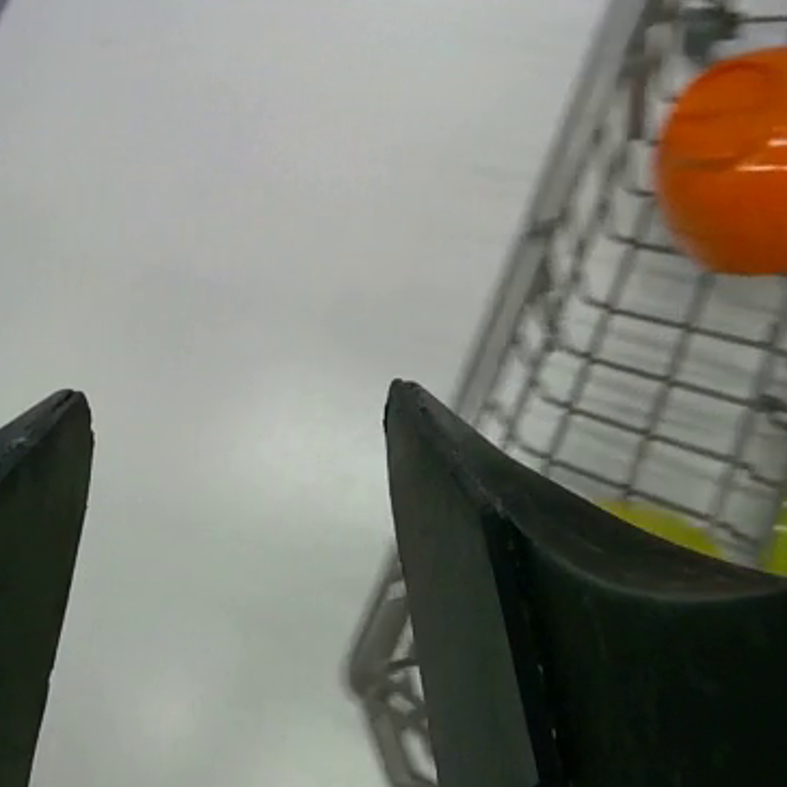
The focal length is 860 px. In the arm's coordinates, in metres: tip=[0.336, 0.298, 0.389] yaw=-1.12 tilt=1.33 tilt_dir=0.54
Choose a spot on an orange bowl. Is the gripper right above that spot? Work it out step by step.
Orange bowl: pixel (779, 156)
Where the gripper would land: (516, 593)
Offset right in the image ~ 0.148 m
Offset up in the image ~ 0.156 m
Image right, in the arm's axes = (cos(yaw), sin(yaw)) = (cos(-1.12), sin(-1.12)) = (0.436, -0.900)
Image up, in the arm's axes = (-sin(yaw), cos(yaw)) = (0.900, 0.436)
Move = offset right * image right + offset up * image up = 0.148 * (0.436, -0.900) + 0.156 * (0.900, 0.436) = (0.205, -0.065) m
Target = tip + move = (0.336, 0.298) + (0.205, -0.065) = (0.541, 0.233) m
Length of the move = sqrt(0.205**2 + (-0.065)**2) = 0.215 m
Lined up (within 0.02 m)? 0.215 >= 0.02, so no
